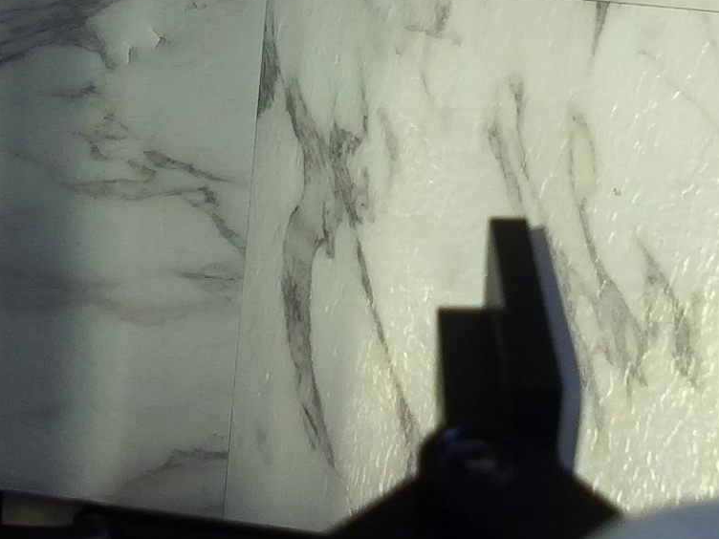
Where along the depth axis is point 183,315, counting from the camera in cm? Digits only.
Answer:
58.7
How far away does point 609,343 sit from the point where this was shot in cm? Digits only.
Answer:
55.6
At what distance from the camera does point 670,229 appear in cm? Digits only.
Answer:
54.5
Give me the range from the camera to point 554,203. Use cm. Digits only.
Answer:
55.2
